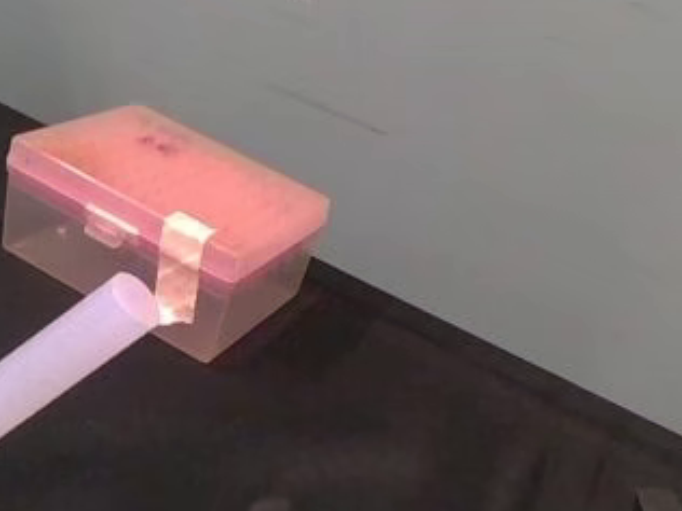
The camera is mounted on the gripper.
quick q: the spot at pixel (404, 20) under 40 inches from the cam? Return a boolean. true
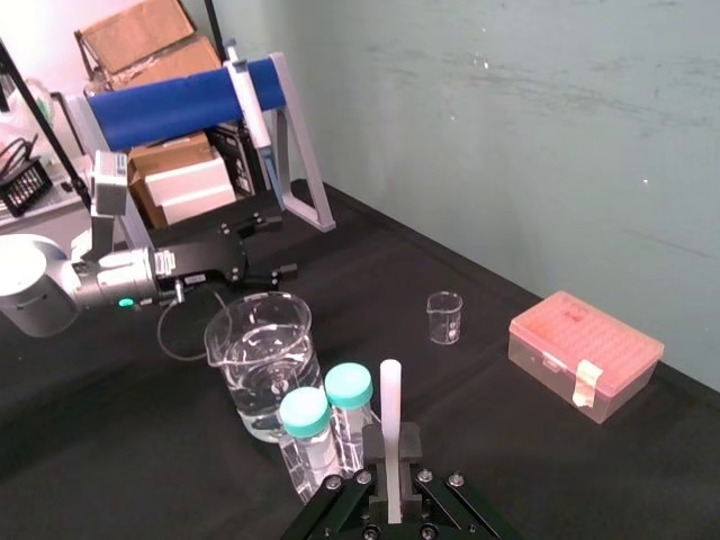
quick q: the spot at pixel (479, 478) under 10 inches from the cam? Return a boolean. false
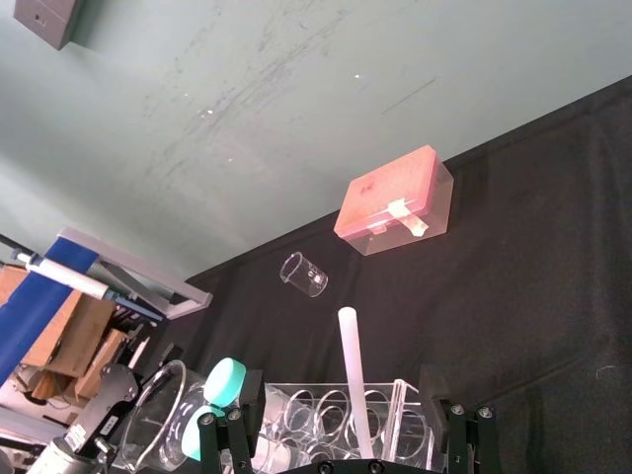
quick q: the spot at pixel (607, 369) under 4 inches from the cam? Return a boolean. false
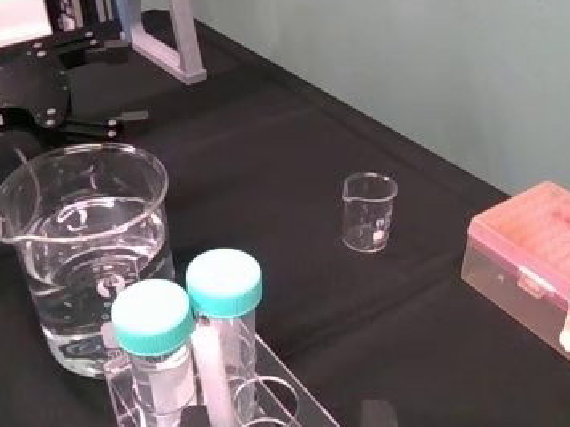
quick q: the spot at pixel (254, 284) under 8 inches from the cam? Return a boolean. false
